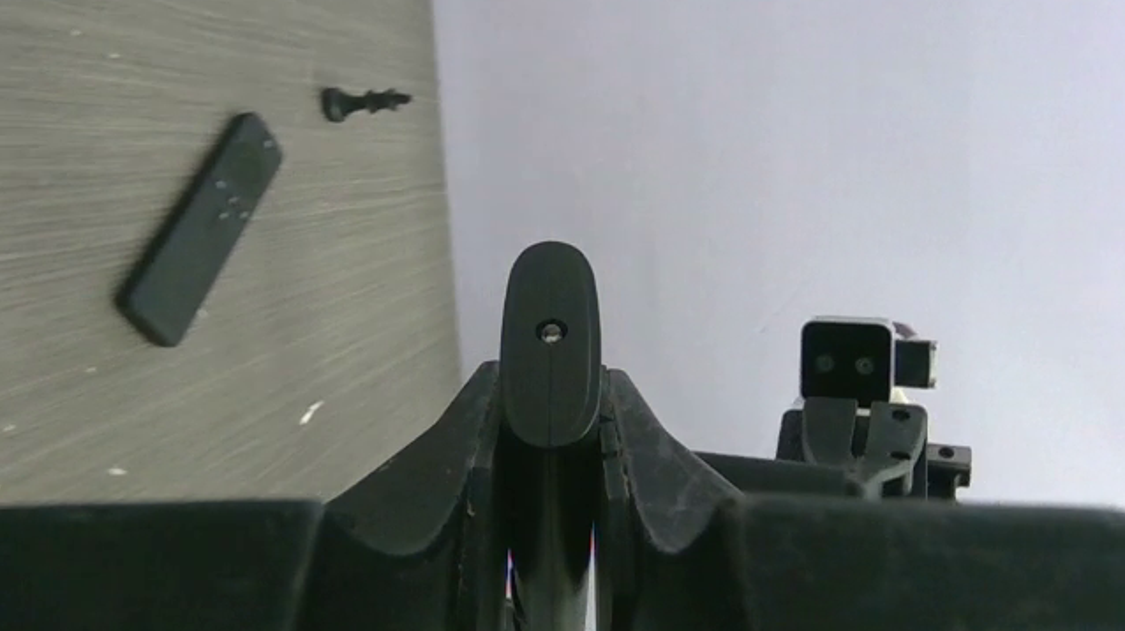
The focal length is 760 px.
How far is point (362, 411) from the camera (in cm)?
59.2
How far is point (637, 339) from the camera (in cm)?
78.6
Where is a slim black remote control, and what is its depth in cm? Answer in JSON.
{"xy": [163, 293], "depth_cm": 37.6}
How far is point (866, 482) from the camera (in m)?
0.278
